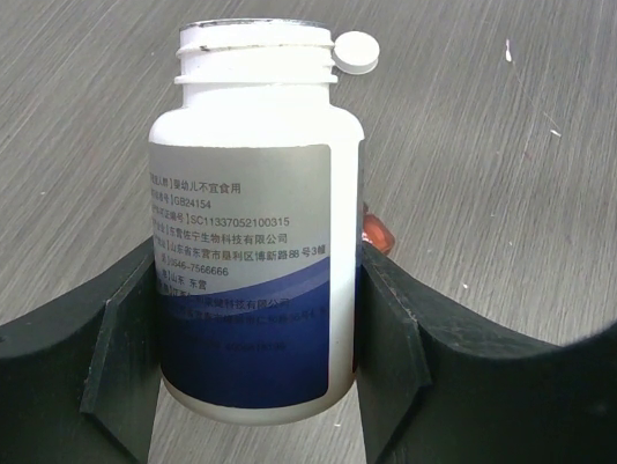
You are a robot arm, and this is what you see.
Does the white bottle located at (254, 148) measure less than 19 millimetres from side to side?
No.

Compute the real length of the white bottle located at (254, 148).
Around 0.083 metres.

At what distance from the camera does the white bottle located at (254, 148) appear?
Around 0.096 metres.

